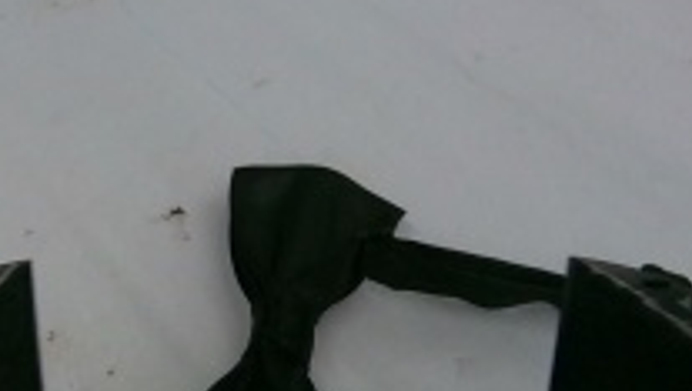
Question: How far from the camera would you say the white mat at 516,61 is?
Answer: 25.0 cm

